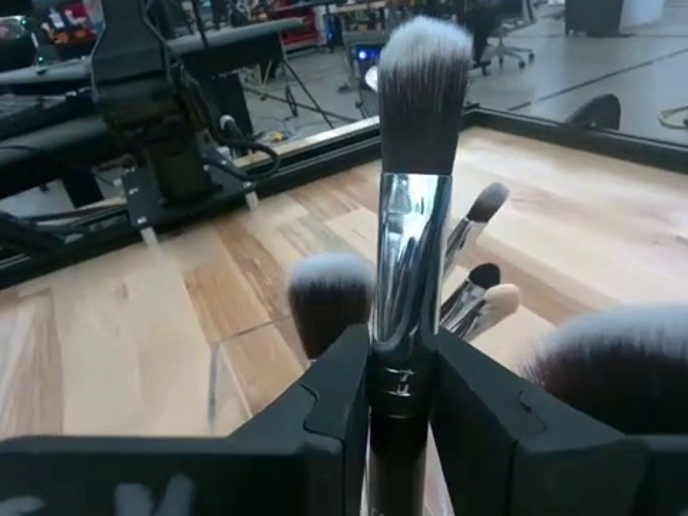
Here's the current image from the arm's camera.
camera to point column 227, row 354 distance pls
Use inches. 11.2in
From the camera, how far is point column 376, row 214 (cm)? 42.2cm
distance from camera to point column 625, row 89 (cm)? 323.6cm
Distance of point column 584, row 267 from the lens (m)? 0.295m
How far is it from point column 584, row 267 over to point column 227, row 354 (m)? 0.231m
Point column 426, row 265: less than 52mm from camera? No
